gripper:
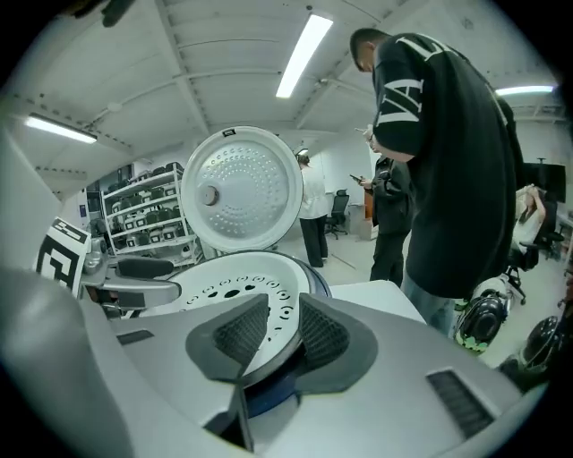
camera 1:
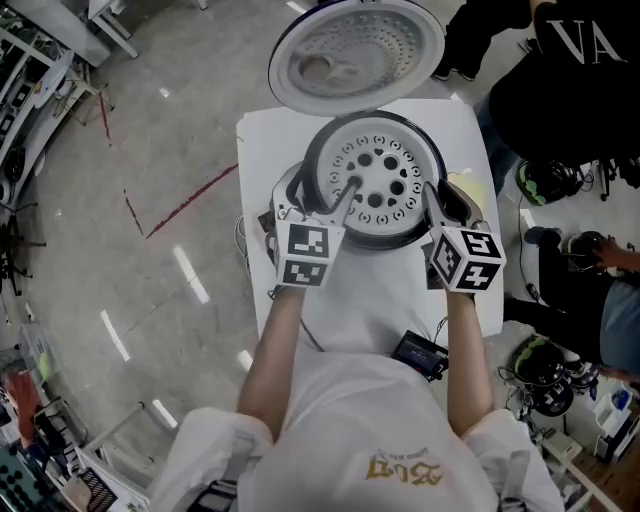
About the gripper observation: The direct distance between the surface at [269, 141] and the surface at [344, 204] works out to 3.02 m.
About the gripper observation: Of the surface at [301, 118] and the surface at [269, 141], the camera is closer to the surface at [269, 141].
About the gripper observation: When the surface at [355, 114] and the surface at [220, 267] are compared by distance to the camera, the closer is the surface at [220, 267].
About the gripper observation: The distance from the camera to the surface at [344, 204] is 2.92 m.
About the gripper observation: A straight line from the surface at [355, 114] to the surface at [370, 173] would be 1.43 m long.
